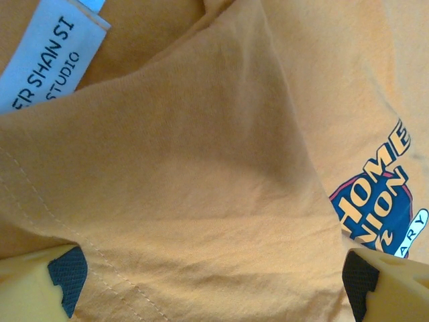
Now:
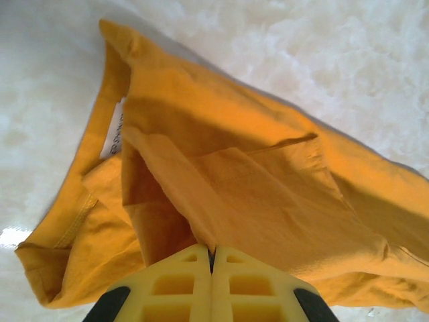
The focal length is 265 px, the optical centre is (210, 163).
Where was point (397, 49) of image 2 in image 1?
out of view
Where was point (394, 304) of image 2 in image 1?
out of view
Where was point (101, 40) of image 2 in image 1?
out of view
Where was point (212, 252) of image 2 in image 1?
on the gripper
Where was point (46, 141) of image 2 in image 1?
out of view
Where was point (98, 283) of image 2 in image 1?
out of view
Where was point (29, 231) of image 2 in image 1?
out of view
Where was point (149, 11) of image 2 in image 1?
out of view
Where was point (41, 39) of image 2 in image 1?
out of view
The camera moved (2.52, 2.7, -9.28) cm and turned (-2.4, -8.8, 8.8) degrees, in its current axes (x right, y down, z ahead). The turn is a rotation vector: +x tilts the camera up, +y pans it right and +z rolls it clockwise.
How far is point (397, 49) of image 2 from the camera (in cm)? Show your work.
Same point in image 1: out of view, so can't triangulate
Estimated depth ≈ 27.0 cm
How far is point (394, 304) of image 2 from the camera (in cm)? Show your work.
Same point in image 1: out of view, so can't triangulate
Estimated depth ≈ 34.8 cm
